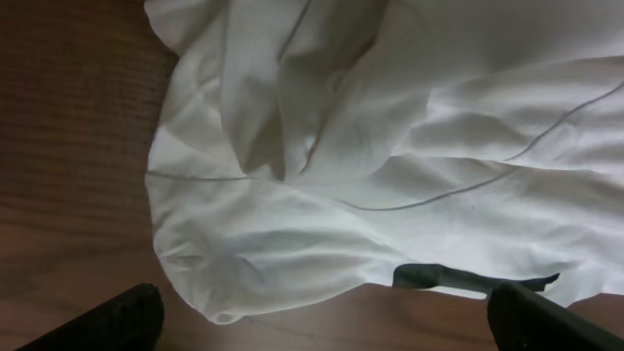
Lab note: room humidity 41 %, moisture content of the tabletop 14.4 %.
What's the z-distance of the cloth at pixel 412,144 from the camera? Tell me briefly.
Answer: I'd estimate 9.8 cm.
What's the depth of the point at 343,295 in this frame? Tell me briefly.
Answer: The camera is 20.2 cm from the point at 343,295.
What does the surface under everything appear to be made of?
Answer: Brown wood
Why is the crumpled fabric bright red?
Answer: The crumpled fabric isn't red; it is white.
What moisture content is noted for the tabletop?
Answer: The tabletop's moisture content is noted as 14.4 %.
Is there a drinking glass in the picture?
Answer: No
